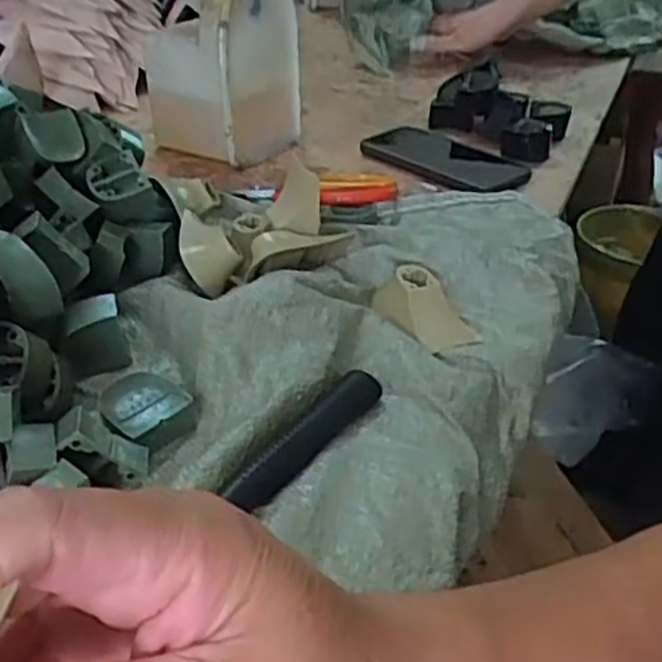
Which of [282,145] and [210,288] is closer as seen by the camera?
[210,288]

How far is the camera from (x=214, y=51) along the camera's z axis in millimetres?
739

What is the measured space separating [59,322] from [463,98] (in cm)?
56.9

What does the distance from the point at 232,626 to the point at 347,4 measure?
3.500 feet

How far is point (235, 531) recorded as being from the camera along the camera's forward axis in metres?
0.178

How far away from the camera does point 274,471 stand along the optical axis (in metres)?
0.414

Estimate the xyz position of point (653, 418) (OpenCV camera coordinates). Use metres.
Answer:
(0.475, 0.129, 1.214)

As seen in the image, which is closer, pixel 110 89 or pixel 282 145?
pixel 282 145

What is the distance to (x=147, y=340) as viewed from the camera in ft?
1.697

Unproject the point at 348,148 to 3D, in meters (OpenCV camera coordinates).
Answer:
(0.018, -0.193, 0.853)

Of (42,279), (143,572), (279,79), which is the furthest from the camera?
(279,79)

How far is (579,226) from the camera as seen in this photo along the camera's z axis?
170.8 cm

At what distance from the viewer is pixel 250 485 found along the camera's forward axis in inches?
15.64

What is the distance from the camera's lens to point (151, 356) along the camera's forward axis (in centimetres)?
50.6

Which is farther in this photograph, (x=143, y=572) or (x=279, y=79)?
(x=279, y=79)

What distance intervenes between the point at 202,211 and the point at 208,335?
180 mm

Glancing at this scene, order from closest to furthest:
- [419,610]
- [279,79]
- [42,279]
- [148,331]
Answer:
[419,610] → [42,279] → [148,331] → [279,79]

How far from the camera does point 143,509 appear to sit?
163 millimetres

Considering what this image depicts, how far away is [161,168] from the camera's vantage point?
817 mm

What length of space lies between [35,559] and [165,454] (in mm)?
296

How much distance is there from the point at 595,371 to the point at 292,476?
2.602 feet

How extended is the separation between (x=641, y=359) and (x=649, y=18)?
557mm

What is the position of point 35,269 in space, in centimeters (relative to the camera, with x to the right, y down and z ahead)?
(-16.3, -3.4, 43.6)
